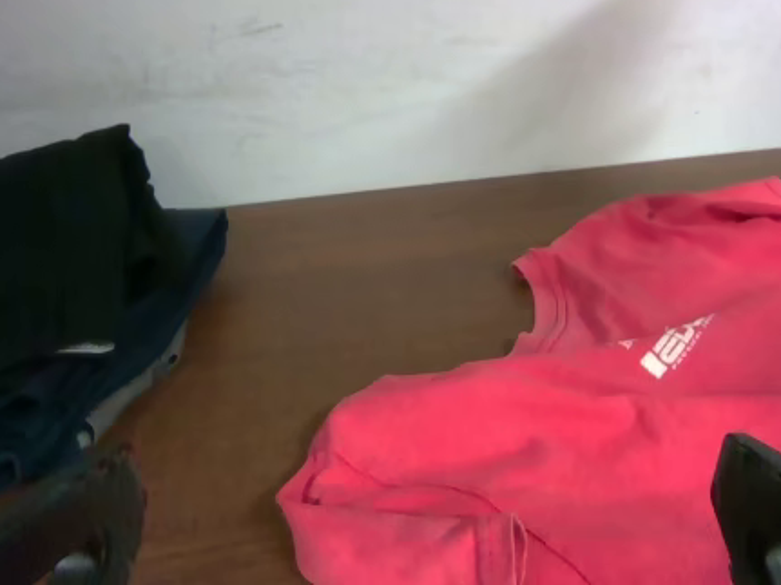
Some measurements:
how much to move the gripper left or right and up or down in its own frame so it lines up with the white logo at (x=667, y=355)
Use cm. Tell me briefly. Go 14.9 cm right and 14.6 cm down.
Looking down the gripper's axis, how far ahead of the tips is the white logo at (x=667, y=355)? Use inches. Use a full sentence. The fingertips would come level with the white logo at (x=667, y=355) after a forward move of 9.4 in.
